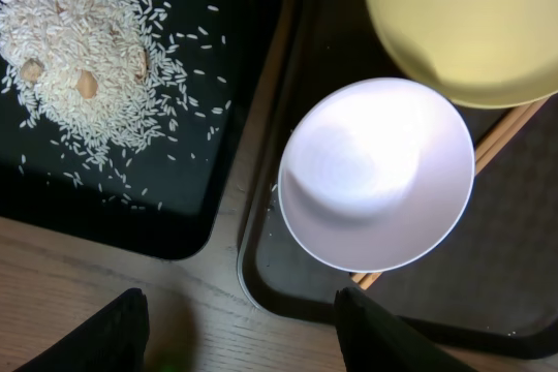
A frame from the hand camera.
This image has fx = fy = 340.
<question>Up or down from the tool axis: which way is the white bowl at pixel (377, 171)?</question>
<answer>down</answer>
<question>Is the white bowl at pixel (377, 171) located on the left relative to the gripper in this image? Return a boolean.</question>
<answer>false</answer>
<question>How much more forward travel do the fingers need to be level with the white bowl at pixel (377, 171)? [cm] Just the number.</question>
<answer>15.3</answer>
